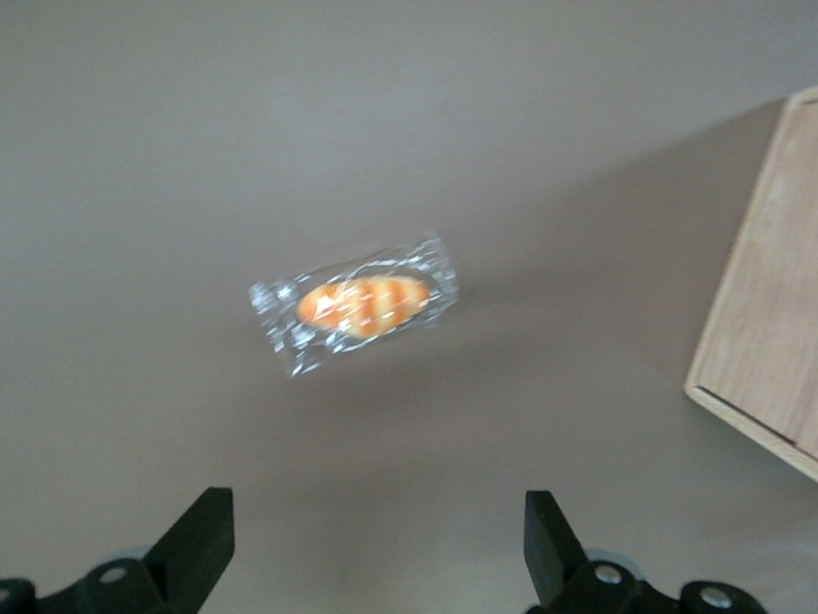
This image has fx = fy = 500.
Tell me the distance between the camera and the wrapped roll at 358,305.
0.469 meters
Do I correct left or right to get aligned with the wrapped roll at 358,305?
left
